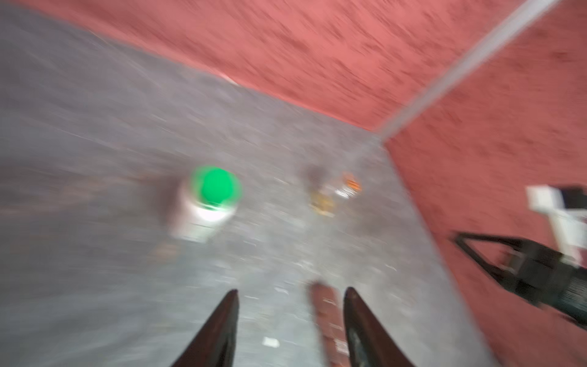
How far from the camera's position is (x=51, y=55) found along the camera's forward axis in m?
0.282

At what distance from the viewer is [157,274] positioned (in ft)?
0.772

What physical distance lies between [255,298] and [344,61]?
54.7 centimetres

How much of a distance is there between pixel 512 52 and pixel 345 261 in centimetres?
72.0

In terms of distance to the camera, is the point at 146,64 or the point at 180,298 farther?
the point at 146,64

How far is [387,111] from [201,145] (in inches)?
27.29

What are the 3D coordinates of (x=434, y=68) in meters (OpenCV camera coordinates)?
(0.451, -0.335, 0.648)

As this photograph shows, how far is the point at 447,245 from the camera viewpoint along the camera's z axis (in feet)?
2.181

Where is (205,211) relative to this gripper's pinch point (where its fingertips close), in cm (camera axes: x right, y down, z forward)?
(-8.5, -2.3, 11.2)

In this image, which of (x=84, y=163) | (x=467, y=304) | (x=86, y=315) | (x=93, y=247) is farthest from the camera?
(x=467, y=304)

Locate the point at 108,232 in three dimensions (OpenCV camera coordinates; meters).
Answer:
(-0.202, 0.052, 0.228)

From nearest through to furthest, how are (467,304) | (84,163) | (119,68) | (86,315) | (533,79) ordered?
(86,315) → (84,163) → (119,68) → (533,79) → (467,304)

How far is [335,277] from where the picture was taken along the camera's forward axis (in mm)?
375

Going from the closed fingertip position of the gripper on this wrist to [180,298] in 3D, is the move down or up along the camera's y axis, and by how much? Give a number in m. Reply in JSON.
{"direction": "down", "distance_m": 0.074}

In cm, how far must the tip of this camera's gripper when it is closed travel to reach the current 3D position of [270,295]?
22.5

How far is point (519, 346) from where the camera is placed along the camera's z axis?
1.752 feet

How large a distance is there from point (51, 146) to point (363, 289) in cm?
50.3

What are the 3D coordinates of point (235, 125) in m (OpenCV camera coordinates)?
(-0.112, -0.106, 0.415)

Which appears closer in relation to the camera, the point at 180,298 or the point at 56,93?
the point at 180,298

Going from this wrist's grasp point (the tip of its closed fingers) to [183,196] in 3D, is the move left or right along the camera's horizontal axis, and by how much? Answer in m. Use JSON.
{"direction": "left", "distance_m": 0.107}

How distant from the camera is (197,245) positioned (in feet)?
0.891

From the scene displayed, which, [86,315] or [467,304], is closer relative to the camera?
[86,315]

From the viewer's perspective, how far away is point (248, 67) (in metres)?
0.490

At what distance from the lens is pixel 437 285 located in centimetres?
56.0

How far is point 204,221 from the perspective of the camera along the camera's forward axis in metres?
0.217

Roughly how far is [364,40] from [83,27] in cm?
54.8

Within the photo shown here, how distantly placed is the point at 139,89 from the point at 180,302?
1.010 feet
